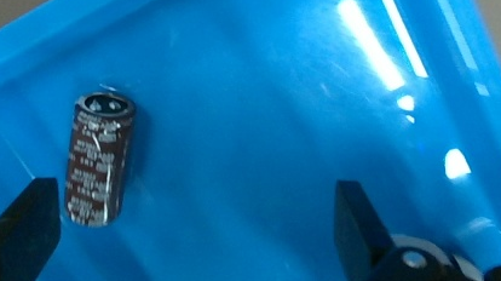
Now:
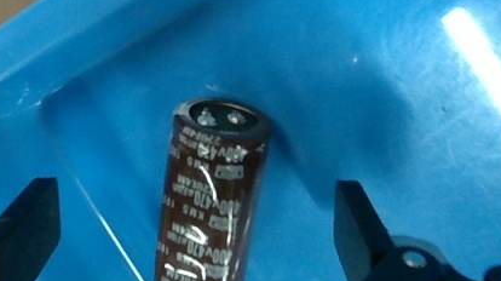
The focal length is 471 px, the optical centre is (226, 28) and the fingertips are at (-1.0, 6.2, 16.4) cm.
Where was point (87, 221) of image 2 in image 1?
[15, 168]
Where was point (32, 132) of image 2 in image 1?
out of view
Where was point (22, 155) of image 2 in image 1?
out of view
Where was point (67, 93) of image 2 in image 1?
[2, 89]
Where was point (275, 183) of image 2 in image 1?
[140, 143]
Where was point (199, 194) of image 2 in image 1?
[90, 151]
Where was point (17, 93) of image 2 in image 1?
out of view
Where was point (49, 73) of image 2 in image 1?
out of view
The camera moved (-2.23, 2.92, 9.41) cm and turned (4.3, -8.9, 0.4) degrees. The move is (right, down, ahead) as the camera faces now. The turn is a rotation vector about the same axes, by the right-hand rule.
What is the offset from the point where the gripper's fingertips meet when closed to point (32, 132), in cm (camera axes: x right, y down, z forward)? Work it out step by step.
Same point in image 1: out of view, so can't triangulate
Estimated depth ≈ 16.2 cm
Right of the camera = (x − centre x) × depth ÷ focal length = (32 − 226) × 16.2 ÷ 471 = -6.7 cm
Down from the camera = (y − centre y) × depth ÷ focal length = (132 − 28) × 16.2 ÷ 471 = 3.6 cm
Offset = (right, down, depth) − fingertips = (-6.7, 3.6, 16.2) − (-1.0, 6.2, 16.4) = (-5.7, -2.6, -0.2) cm
Between the fingers? no
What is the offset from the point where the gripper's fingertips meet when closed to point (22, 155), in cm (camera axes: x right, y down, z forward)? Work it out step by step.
Same point in image 1: out of view, so can't triangulate
Estimated depth ≈ 15.9 cm
Right of the camera = (x − centre x) × depth ÷ focal length = (22 − 226) × 15.9 ÷ 471 = -6.9 cm
Down from the camera = (y − centre y) × depth ÷ focal length = (155 − 28) × 15.9 ÷ 471 = 4.3 cm
Offset = (right, down, depth) − fingertips = (-6.9, 4.3, 15.9) − (-1.0, 6.2, 16.4) = (-5.9, -1.9, -0.5) cm
Between the fingers? no
